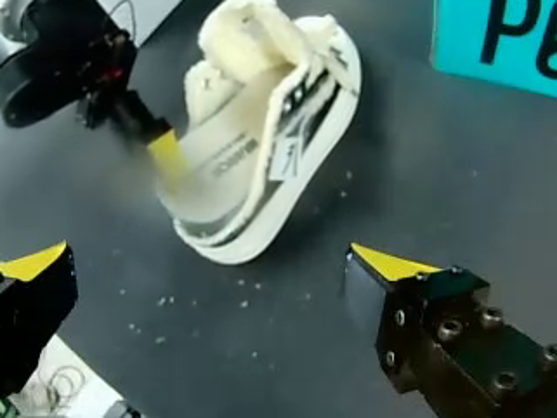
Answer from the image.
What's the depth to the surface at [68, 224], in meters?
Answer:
0.370
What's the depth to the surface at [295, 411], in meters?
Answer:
0.256
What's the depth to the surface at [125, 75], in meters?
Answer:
0.239
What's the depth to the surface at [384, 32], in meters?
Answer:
0.371
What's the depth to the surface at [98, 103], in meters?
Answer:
0.242
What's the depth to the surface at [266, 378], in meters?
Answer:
0.271
